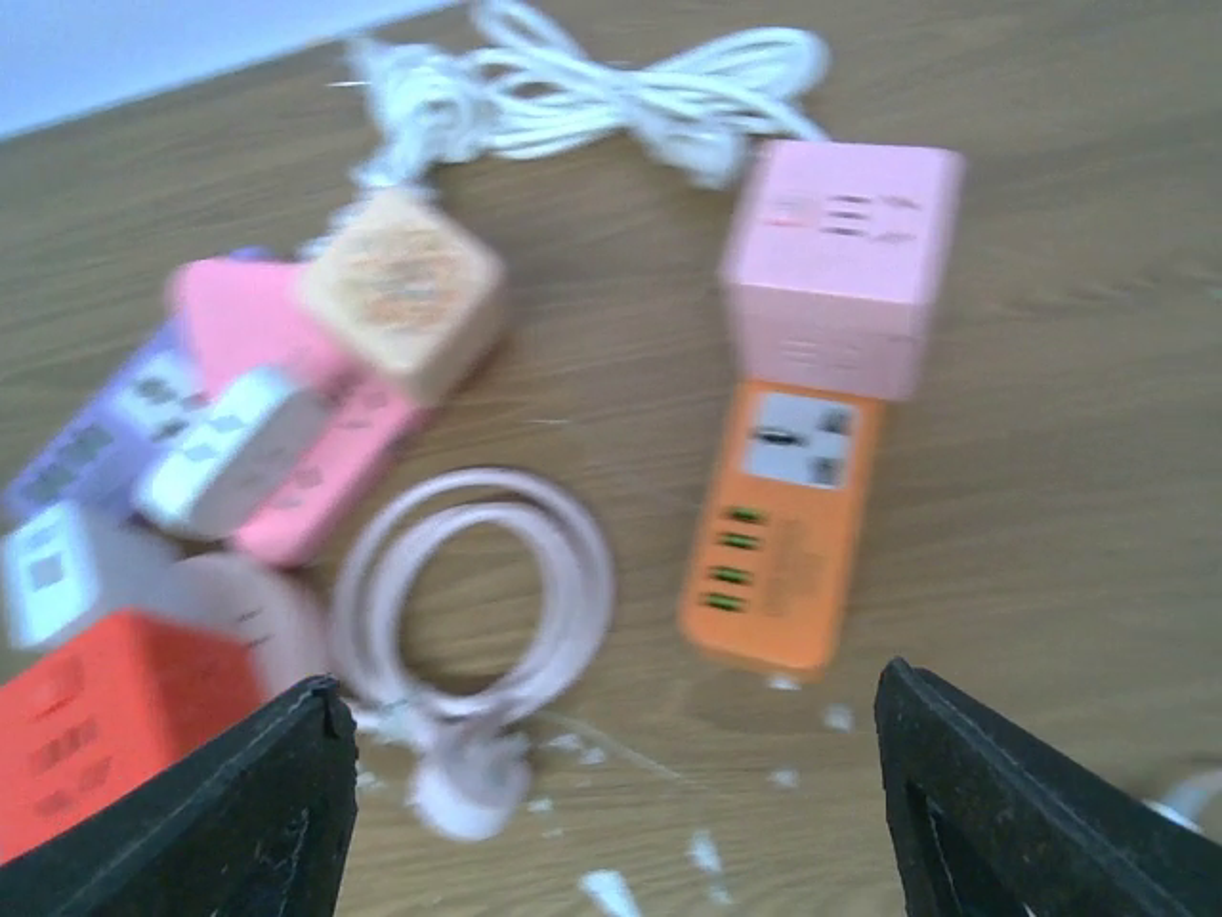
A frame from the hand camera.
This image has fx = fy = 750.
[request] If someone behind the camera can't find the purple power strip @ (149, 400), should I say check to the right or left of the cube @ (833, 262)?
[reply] left
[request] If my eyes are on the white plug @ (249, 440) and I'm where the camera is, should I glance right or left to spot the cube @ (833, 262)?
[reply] right
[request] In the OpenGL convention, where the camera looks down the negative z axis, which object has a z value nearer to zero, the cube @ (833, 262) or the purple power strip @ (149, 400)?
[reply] the cube
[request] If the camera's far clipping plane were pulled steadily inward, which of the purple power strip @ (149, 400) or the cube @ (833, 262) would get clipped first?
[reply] the purple power strip
